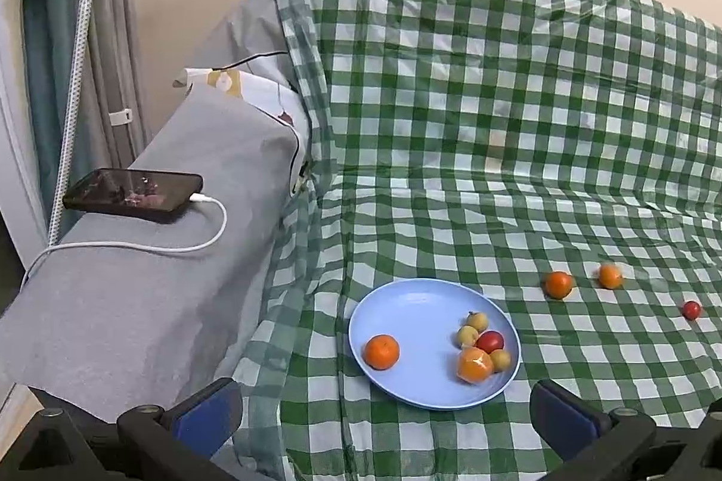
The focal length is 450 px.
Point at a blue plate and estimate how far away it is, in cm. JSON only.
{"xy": [420, 307], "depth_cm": 54.5}
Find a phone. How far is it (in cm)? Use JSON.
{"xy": [133, 188], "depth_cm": 40.2}
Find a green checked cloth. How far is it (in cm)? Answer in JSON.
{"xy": [521, 146], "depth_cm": 79.8}
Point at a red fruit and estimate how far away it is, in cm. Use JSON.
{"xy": [692, 310], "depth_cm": 56.4}
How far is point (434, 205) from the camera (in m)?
0.739
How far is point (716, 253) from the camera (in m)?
0.711
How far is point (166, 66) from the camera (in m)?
0.910
